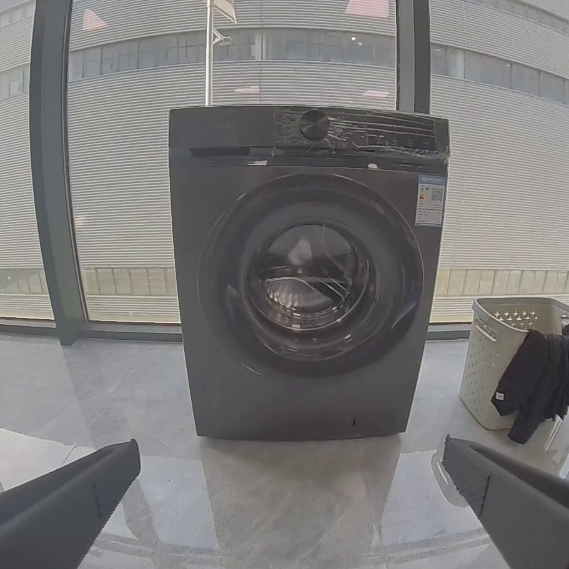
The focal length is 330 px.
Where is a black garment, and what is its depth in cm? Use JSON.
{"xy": [553, 370], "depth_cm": 69.1}
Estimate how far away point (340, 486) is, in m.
0.698
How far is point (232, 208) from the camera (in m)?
0.617
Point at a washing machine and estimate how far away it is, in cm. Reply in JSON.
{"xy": [307, 213], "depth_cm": 62.7}
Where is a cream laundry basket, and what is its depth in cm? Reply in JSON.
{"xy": [507, 310], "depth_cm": 97.0}
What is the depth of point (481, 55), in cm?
106.6
